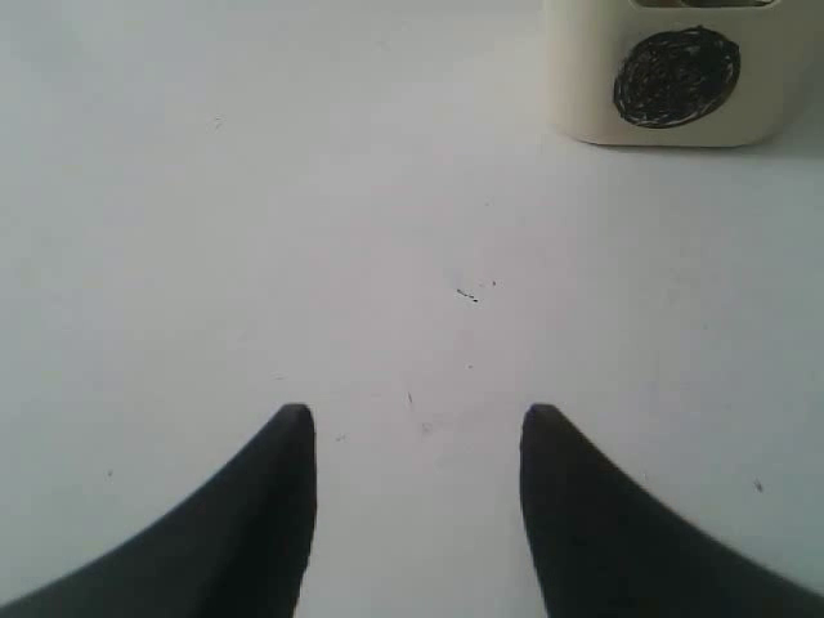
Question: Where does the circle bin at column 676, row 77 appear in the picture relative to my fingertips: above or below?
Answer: Above.

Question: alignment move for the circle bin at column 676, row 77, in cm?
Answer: Right by 15.1 centimetres; up by 5.2 centimetres.

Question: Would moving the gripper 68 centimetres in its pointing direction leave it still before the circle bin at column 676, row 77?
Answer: No.

